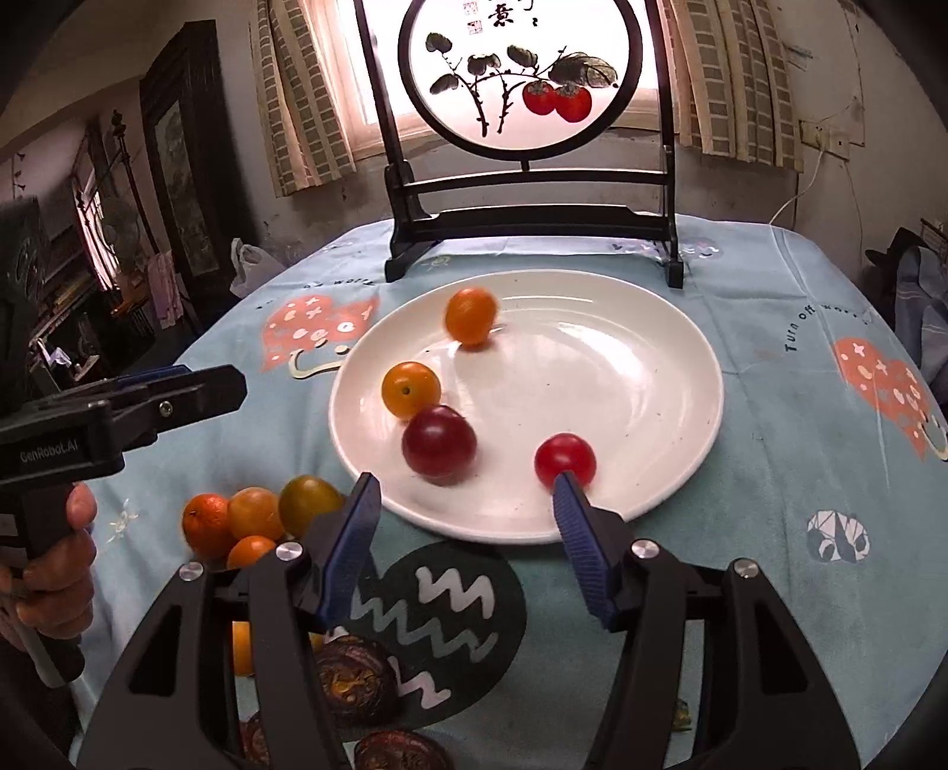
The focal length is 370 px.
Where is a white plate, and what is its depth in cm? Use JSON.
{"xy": [593, 356], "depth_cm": 25.8}
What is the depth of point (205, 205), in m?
1.09
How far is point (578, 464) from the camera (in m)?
0.16
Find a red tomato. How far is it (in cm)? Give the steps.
Location: (561, 453)
Edge pixels: (534, 461), (596, 459)
Span in the image = √((596 - 534)² + (461 - 459)²) = 62 px
Real span ≈ 3.0 cm
Distance = focal length · real span / span in the image = 370 · 3.0 / 62 = 17.9 cm
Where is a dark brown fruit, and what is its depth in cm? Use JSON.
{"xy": [356, 677], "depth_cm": 10.9}
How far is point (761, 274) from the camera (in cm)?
30.6
